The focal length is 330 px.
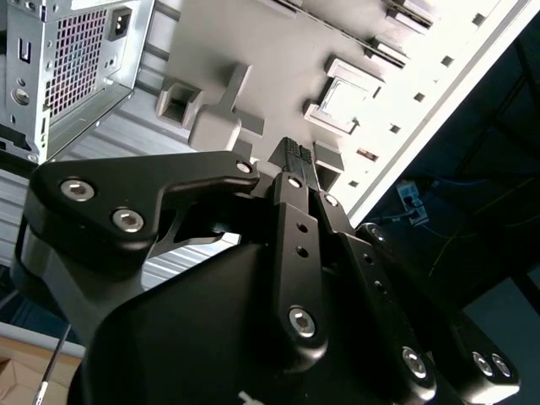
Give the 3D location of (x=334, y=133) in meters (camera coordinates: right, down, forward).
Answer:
(0.071, -0.073, 0.364)

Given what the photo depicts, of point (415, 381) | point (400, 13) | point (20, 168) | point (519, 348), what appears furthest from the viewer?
point (519, 348)

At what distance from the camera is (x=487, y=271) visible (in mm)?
1601

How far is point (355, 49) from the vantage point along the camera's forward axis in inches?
12.34

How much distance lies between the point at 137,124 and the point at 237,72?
0.467ft

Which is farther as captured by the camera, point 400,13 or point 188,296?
point 400,13

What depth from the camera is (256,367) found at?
0.061 meters

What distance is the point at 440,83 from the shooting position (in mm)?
335

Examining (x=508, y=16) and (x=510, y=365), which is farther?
(x=508, y=16)

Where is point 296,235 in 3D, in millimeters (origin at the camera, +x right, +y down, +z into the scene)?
(8, 10, 93)

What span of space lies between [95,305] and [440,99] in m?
0.373

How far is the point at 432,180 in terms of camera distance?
1.314 metres

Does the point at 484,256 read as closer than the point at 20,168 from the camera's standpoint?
No

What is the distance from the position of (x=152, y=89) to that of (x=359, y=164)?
24.5cm

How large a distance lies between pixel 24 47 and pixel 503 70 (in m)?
1.304

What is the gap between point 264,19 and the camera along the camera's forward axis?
0.302 metres

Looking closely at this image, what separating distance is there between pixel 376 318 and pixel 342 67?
285mm

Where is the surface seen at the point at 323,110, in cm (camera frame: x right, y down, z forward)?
(5.5, -9.1, 33.8)

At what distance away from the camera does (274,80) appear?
333 mm

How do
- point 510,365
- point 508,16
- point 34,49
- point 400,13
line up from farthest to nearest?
point 508,16, point 400,13, point 34,49, point 510,365

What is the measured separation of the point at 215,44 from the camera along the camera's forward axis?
316mm

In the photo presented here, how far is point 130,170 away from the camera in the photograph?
0.282 ft

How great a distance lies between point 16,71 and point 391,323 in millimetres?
209
